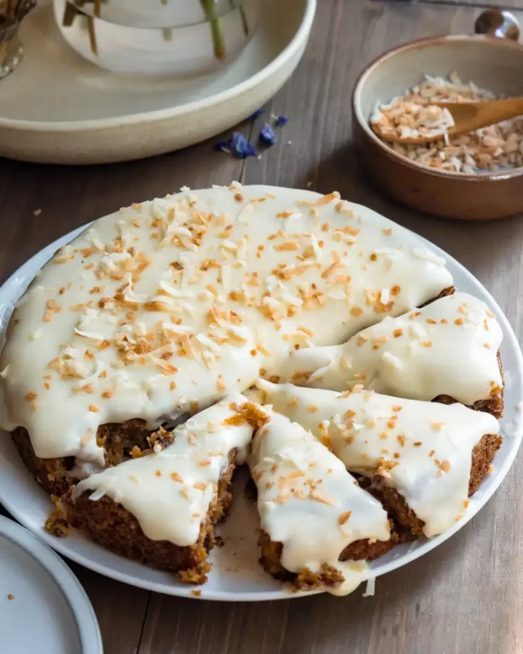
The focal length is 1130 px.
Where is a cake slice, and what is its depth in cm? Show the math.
Pixel: (401, 446)
Edges: (257, 384), (479, 482)
Size in the image = sqrt((479 - 257)^2 + (482 - 384)^2) = 243 px
Physical size ≈ 10.8 cm
Distance = focal length * physical size / size in the image = 1130 * 10.8 / 243 = 50.2 cm
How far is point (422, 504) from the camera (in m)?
0.49
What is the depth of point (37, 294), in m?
0.56
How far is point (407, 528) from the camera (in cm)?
49.7
